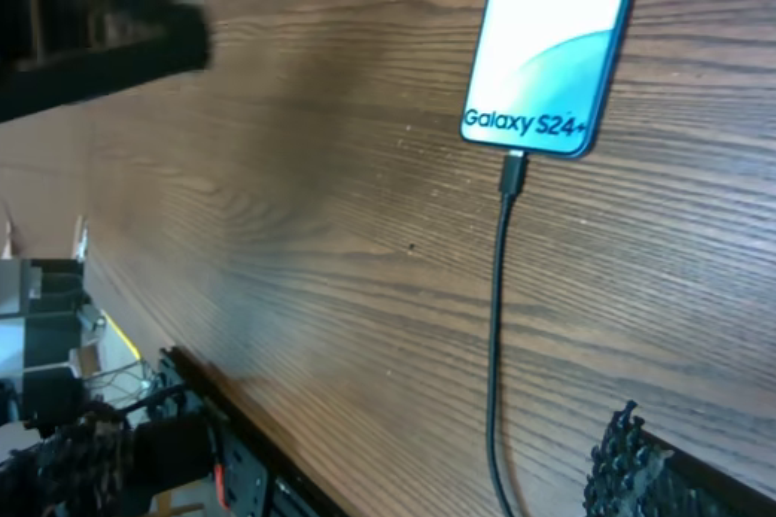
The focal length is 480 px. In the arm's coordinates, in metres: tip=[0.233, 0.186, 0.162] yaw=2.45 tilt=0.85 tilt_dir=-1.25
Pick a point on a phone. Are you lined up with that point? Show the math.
Phone: pixel (544, 67)
Going straight down, the gripper lands at: (631, 338)
Error right in the picture ≈ -0.039 m
Error up in the picture ≈ 0.130 m
Picture right, in the arm's axes = (cos(yaw), sin(yaw)) = (cos(2.45), sin(2.45)) = (-0.770, 0.638)
Picture up, in the arm's axes = (-sin(yaw), cos(yaw)) = (-0.638, -0.770)
Move = error right × picture right + error up × picture up = -0.039 × (-0.770, 0.638) + 0.130 × (-0.638, -0.770) = (-0.053, -0.125) m
New position = tip + move = (0.233, 0.186) + (-0.053, -0.125) = (0.180, 0.061) m
Length of the move = √((-0.053)² + (-0.125)²) = 0.136 m
Lined up (within 0.02 m)? 0.136 ≥ 0.02, so no
